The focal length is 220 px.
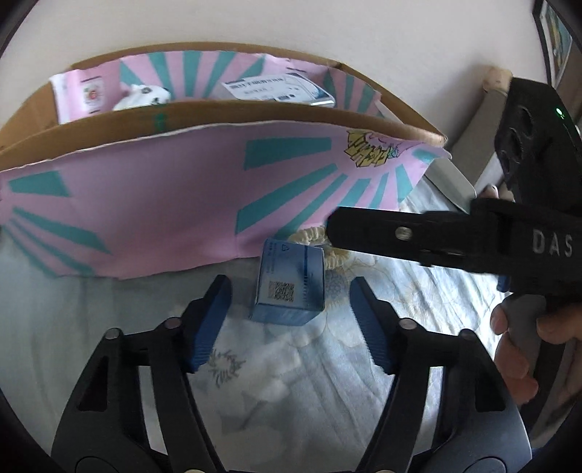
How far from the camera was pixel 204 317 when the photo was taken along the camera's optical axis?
86 mm

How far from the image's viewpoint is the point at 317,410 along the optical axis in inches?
3.84

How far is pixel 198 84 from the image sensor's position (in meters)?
0.186

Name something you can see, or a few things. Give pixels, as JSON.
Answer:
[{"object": "small blue box", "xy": [291, 284]}]

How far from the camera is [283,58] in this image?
187mm

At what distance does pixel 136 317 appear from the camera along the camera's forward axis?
0.335 feet

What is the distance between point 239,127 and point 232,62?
0.547 feet

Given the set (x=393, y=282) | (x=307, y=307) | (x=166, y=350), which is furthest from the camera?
(x=393, y=282)

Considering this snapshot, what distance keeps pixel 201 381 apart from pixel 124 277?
0.264ft

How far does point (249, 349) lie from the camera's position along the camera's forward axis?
0.112 meters

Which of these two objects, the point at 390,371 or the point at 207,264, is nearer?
the point at 390,371

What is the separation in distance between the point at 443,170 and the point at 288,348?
1.142 ft

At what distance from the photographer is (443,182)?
0.289 m

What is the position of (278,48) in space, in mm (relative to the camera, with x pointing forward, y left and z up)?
(179, 14, 197)

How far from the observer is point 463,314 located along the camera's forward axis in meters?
0.168

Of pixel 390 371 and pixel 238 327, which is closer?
pixel 390 371

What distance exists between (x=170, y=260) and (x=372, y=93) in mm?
232

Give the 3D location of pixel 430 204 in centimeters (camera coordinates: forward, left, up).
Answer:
(27.1, -19.8, 4.0)
